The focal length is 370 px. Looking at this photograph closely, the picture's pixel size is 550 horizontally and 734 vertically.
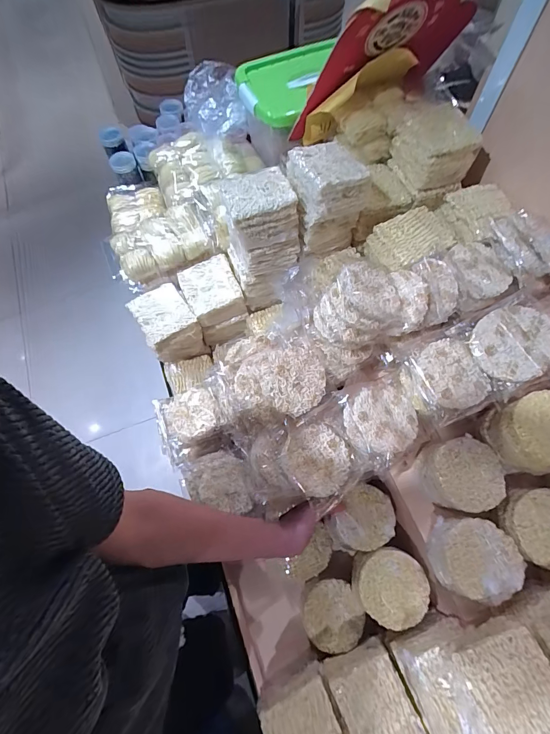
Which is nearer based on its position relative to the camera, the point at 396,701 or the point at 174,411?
the point at 396,701

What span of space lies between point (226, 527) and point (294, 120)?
0.818 metres

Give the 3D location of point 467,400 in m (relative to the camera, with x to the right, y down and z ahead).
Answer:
(0.302, 0.052, 0.574)

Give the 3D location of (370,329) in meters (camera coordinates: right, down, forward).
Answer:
(0.161, -0.063, 0.619)

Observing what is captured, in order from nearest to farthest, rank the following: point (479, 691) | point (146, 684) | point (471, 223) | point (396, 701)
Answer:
point (146, 684) < point (479, 691) < point (396, 701) < point (471, 223)

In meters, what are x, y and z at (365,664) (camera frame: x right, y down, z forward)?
(0.141, 0.463, 0.570)

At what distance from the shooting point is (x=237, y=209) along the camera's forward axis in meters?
0.627

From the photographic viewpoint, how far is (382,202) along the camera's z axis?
2.328ft

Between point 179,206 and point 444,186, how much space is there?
0.563m

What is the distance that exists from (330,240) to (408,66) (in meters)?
0.358

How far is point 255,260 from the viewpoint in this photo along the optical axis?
27.97 inches

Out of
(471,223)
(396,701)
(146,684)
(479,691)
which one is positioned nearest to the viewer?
(146,684)

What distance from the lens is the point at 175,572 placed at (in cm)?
51.9

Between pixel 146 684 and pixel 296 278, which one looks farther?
pixel 296 278

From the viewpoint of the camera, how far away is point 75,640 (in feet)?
0.945

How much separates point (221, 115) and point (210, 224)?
0.966 feet

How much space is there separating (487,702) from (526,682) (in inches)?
2.12

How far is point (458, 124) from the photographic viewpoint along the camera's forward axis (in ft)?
2.274

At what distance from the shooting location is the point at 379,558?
632 millimetres

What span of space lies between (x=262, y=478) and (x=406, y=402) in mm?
277

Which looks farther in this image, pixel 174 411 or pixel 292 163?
pixel 174 411

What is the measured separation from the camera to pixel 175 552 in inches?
18.56

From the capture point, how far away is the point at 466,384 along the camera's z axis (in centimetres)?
57.5
